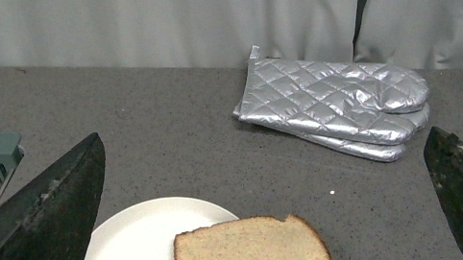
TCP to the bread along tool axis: 12.8 cm
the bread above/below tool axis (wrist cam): down by 23.6 cm
